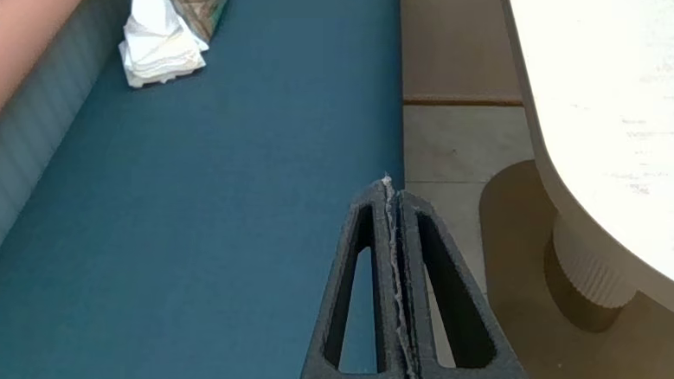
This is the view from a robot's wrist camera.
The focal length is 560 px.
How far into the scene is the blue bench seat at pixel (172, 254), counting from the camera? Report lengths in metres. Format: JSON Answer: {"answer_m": 0.710}
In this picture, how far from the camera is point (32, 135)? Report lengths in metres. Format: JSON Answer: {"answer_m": 0.836}
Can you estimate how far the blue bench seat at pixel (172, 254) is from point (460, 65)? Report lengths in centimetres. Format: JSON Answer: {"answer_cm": 109.6}
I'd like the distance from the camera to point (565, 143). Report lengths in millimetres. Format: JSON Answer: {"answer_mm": 369}
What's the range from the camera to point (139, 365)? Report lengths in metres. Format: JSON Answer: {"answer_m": 0.605}
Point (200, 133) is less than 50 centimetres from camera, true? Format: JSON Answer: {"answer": false}
